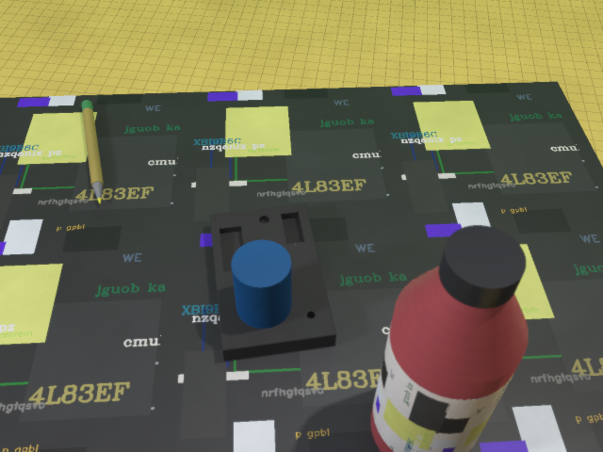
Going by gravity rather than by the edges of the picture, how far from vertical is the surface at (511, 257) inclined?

about 90°

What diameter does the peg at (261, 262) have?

about 0.033 m

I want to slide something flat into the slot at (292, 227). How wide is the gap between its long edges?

about 0.012 m

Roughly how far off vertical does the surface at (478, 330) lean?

about 27°

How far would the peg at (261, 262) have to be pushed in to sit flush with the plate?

about 0.042 m

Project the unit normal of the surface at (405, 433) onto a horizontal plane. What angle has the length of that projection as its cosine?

about 0°

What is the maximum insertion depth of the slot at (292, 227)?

about 0.006 m

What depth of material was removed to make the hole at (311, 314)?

about 0.007 m

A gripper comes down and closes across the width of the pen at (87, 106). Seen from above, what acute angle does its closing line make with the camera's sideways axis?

about 18°

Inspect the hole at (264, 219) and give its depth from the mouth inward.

about 0.004 m

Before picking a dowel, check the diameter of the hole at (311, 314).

about 0.005 m

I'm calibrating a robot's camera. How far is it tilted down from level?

about 49°

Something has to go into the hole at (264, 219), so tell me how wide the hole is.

about 0.007 m

